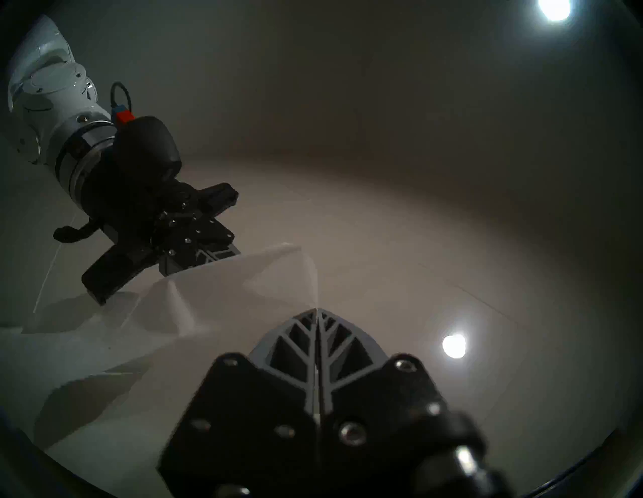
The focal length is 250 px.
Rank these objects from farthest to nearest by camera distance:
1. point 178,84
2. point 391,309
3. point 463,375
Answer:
point 178,84, point 391,309, point 463,375

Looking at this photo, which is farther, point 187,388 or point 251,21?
point 251,21

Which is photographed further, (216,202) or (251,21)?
(251,21)

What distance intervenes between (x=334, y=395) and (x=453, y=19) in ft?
4.345

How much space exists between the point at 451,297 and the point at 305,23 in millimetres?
1417

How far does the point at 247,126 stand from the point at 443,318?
1237 millimetres

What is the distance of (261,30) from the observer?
3.308ft

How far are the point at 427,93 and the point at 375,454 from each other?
1298 millimetres

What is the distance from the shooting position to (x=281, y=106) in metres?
1.210

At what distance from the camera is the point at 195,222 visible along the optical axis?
0.185m

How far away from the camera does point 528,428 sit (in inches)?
7.16

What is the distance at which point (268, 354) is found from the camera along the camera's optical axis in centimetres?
8.0

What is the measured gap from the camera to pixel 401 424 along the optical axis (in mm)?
52

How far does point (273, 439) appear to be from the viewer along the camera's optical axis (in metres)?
0.049

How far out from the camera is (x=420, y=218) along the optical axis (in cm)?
65.1

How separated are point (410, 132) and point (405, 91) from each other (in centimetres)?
19.9

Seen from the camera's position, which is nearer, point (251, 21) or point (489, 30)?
point (489, 30)

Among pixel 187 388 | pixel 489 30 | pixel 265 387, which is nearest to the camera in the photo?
pixel 265 387

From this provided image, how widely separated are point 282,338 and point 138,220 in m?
0.141

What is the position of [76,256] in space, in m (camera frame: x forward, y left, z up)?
(0.365, 0.431, -0.017)

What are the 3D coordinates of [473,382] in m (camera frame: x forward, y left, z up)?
(0.237, -0.170, -0.147)

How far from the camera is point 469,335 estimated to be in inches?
11.74

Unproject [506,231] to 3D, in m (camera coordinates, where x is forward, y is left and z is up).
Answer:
(0.641, -0.541, 0.045)
